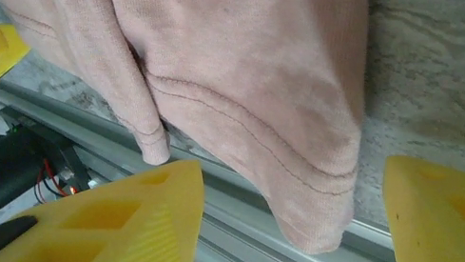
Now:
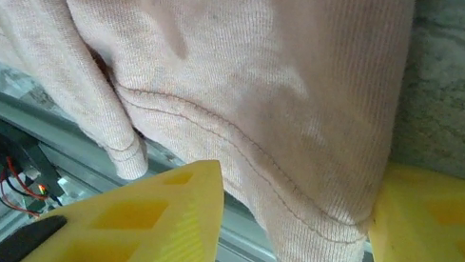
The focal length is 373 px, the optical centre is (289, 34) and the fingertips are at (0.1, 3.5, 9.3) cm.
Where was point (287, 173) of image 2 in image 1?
[285, 139]
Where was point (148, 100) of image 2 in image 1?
[173, 87]
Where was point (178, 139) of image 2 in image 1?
[196, 122]
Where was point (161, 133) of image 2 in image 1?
[182, 118]
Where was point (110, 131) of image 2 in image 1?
[140, 116]
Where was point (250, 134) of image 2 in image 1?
[255, 112]
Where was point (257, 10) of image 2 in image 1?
[257, 3]
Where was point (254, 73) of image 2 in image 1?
[257, 57]
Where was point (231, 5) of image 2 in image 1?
out of view
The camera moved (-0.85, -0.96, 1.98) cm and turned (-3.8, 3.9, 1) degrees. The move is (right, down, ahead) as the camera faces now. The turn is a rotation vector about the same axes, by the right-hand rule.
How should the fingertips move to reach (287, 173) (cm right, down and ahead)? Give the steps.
In image 1: (285, 139)
Lens distortion: small
Corrected for the turn = (285, 139) rotated by (3.8, -3.9, -1) degrees = (261, 113)
Parallax in y = 113 - 173 = -60 px
Pixels from centre = 113 - 34 = 79 px
Depth = (focal length · move down - pixels from centre · move ahead) / parallax = (373 · (-0.96) - 79 · 1.98) / (-60) = (-358.08 - 156.42) / (-60) = -514.5 / (-60) = 8.6 cm
Right of the camera = (x - centre x) · depth / focal length = (287 - 289) · 8.6 / 373 = 0.0 cm
Down from the camera = (y - centre y) · depth / focal length = (173 - 34) · 8.6 / 373 = 3.2 cm
Offset = (right, down, depth) - fingertips = (0.0, 3.2, 8.6) - (0.1, 3.5, 9.3) = (-0.1, -0.3, -0.7) cm
If I closed now, would that point be between the fingertips? yes
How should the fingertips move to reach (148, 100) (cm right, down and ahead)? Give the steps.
In image 1: (173, 87)
Lens distortion: small
Corrected for the turn = (173, 87) rotated by (3.8, -3.9, -1) degrees = (146, 65)
Parallax in y = 65 - 100 = -35 px
Pixels from centre = 65 - 34 = 31 px
Depth = (focal length · move down - pixels from centre · move ahead) / parallax = (373 · (-0.96) - 31 · 1.98) / (-35) = (-358.08 - 61.38) / (-35) = -419.46 / (-35) = 12.0 cm
Right of the camera = (x - centre x) · depth / focal length = (148 - 289) · 12.0 / 373 = -4.5 cm
Down from the camera = (y - centre y) · depth / focal length = (100 - 34) · 12.0 / 373 = 2.1 cm
Offset = (right, down, depth) - fingertips = (-4.5, 2.1, 12.0) - (0.1, 3.5, 9.3) = (-4.6, -1.4, 2.7) cm
If I closed now, would that point be between the fingertips? no
